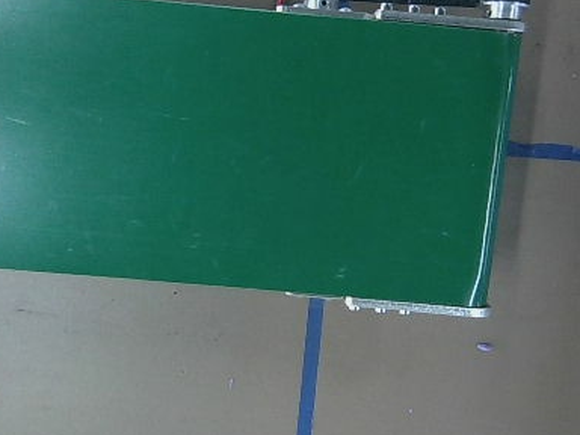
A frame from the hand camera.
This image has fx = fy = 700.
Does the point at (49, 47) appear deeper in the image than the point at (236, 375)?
no
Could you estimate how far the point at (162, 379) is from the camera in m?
approx. 0.464 metres
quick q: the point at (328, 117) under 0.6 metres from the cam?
yes
